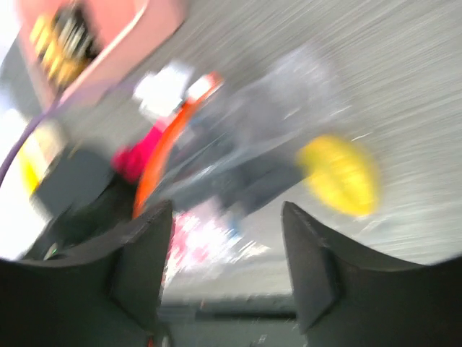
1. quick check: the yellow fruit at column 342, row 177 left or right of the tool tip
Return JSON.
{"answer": "right"}
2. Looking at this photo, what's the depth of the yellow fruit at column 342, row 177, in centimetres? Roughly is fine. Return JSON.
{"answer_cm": 30}
